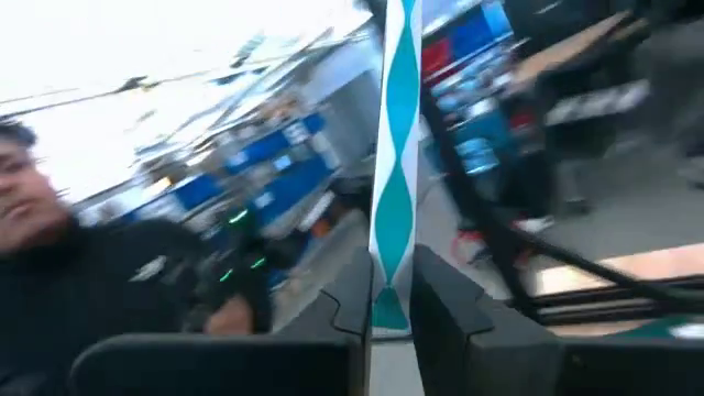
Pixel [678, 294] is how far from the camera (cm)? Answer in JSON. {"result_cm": 56.4}
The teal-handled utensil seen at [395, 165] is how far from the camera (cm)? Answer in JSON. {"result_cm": 9.1}
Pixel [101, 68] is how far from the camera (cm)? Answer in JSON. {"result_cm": 300.6}
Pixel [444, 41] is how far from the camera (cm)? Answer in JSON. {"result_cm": 388.1}
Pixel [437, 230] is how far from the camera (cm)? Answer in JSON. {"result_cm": 338.5}
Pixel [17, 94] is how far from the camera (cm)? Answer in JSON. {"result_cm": 266.8}
